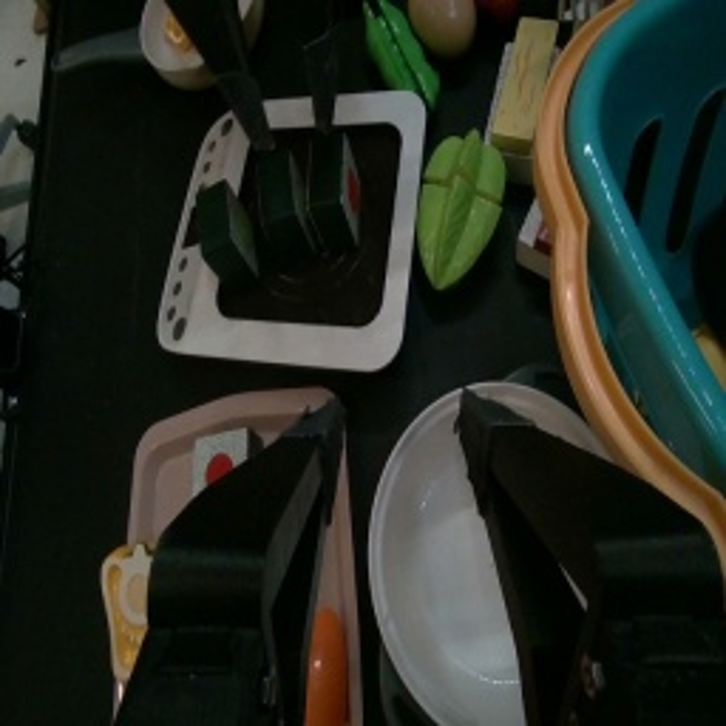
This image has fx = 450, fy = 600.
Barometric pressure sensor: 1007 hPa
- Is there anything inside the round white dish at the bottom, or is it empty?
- The visible part of the round white dish looks empty.
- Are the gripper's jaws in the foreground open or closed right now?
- The gripper in the foreground is open, with a gap between its jaws.
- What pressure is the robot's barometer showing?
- 1007 hPa
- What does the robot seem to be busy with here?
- It seems to be handling or sorting toy food, such as the sushi-like pieces, among toy dishes.
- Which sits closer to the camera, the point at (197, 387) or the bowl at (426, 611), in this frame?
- the bowl at (426, 611)
